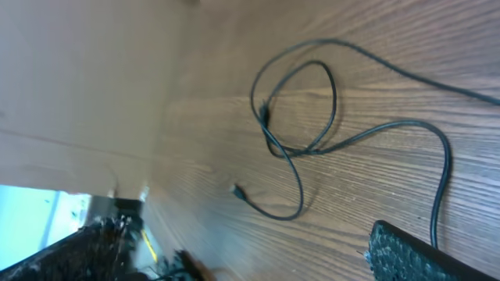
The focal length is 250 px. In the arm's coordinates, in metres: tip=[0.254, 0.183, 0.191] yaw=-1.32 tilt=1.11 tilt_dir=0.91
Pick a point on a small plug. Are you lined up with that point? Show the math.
Small plug: at (237, 190)
Where the gripper would land if lowered vertically: (431, 234)
Offset right in the picture ≈ -0.286 m
Offset up in the picture ≈ 0.073 m
Picture right, in the arm's axes = (cos(yaw), sin(yaw)) = (cos(-1.32), sin(-1.32)) = (0.248, -0.969)
Picture up, in the arm's axes = (-sin(yaw), cos(yaw)) = (0.969, 0.248)
Move = offset right * picture right + offset up * picture up = -0.286 * (0.248, -0.969) + 0.073 * (0.969, 0.248) = (0.000, 0.295) m
Goal = tip + move = (0.254, 0.183) + (0.000, 0.295) = (0.254, 0.478) m
Length of the move = sqrt(0.000^2 + 0.295^2) = 0.295 m
Lined up (within 0.02 m)? 0.295 >= 0.02, so no
